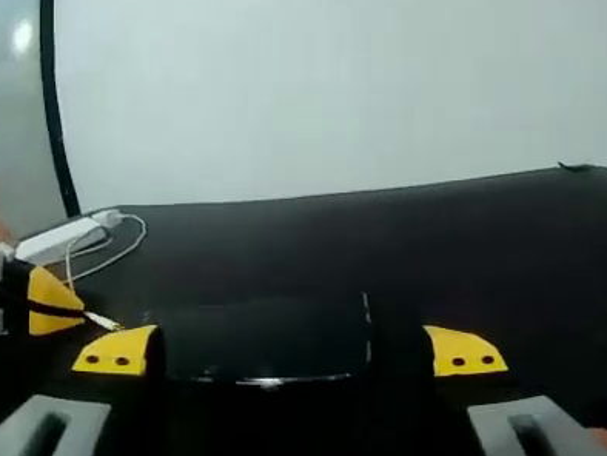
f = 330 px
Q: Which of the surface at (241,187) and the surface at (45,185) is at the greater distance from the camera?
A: surface at (45,185)
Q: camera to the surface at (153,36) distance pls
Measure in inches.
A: 22.0
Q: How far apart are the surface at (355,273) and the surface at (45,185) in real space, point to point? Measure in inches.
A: 45.8
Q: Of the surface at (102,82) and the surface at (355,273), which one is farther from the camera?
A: surface at (102,82)
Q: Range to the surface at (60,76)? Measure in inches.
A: 30.8
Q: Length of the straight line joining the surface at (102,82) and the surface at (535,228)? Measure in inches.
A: 37.3
